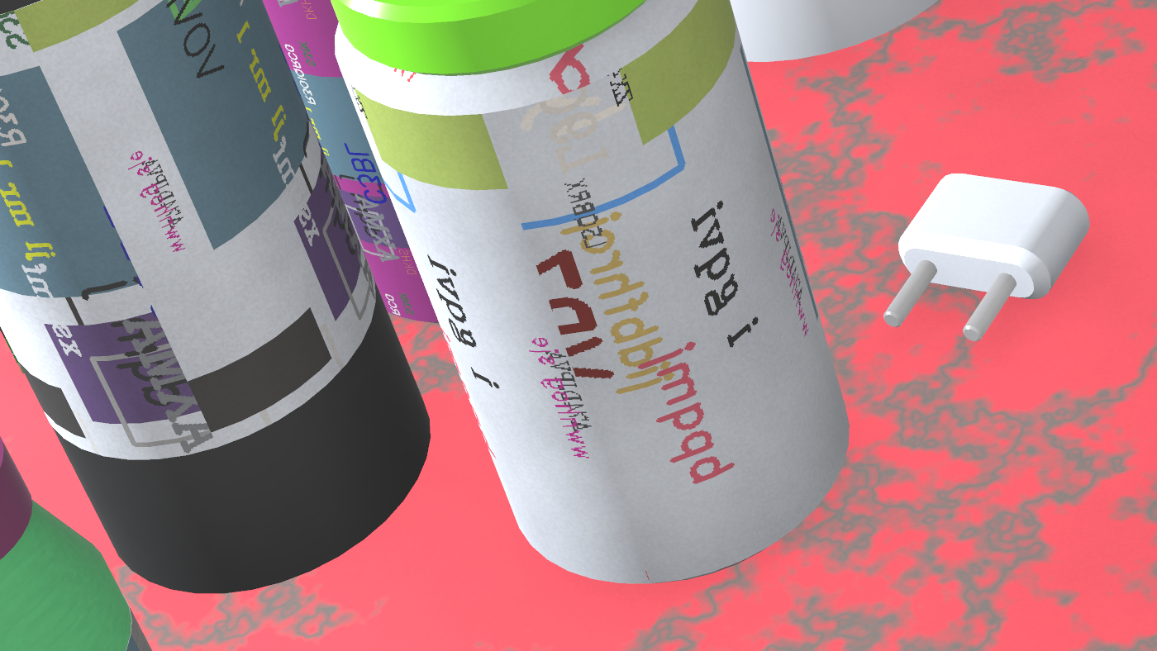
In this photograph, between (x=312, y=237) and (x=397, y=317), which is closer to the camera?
(x=312, y=237)

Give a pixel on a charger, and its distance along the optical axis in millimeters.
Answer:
[988,244], 628 millimeters

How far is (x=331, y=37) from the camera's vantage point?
624mm

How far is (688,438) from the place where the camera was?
0.566 metres

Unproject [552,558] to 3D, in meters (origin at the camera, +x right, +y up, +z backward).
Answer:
(-0.005, -0.047, -0.600)

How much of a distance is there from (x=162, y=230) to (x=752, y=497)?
0.126 m

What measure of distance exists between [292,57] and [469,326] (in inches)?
4.05

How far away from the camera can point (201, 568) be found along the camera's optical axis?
2.058 ft

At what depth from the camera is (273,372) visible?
600mm

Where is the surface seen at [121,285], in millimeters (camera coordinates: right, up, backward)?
(-89, 8, -577)

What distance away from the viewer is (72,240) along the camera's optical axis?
0.570 metres

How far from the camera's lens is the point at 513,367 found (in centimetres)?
55.9

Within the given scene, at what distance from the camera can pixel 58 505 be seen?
26.36 inches

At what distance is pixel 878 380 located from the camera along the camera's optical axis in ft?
2.056

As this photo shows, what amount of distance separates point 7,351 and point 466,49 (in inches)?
9.73

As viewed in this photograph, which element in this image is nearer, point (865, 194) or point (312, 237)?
point (312, 237)

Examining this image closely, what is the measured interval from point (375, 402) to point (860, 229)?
12.1 centimetres

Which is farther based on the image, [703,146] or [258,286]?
[258,286]
